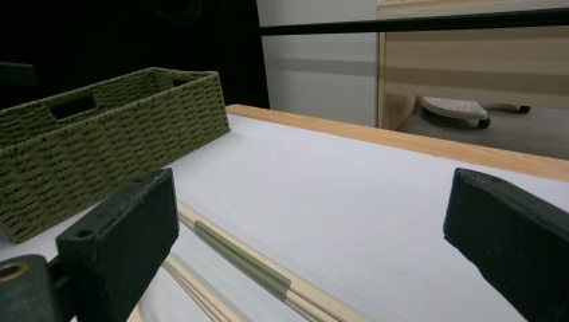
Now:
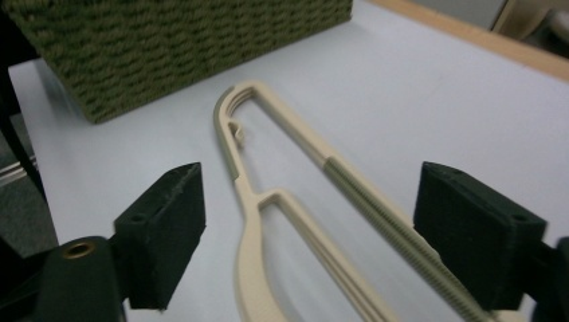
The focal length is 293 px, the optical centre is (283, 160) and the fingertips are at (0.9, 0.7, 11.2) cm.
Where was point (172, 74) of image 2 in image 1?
[85, 193]
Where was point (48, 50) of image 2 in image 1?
out of view
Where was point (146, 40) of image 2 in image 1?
[61, 172]
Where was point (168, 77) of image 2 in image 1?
[82, 195]
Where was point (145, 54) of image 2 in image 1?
[61, 182]
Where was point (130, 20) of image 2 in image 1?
[47, 161]
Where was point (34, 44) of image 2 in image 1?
out of view
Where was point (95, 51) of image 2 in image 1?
[19, 186]
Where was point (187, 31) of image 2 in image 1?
[94, 161]
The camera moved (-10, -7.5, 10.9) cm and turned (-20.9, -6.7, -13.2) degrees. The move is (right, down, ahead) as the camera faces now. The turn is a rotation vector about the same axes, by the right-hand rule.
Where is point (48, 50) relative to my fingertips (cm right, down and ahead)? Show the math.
Same point in image 1: out of view, so can't triangulate
Depth ~ 24.3 cm
Right of the camera ~ -19.7 cm
Down from the camera ~ -9.3 cm
From the fingertips = (right, down, depth) - fingertips = (-19.7, -9.3, 24.3) - (0.9, 0.7, 11.2) = (-20.6, -10.0, 13.1) cm
Would the fingertips close on that exact spot? no
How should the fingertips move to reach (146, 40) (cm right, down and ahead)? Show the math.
Same point in image 1: (61, 172)
Lens distortion: small, but the shift is too small to rely on once the turn is undone
Depth ~ 28.2 cm
Right of the camera ~ -13.3 cm
Down from the camera ~ -11.7 cm
From the fingertips = (right, down, depth) - fingertips = (-13.3, -11.7, 28.2) - (0.9, 0.7, 11.2) = (-14.2, -12.4, 17.0) cm
Would the fingertips close on that exact spot? no
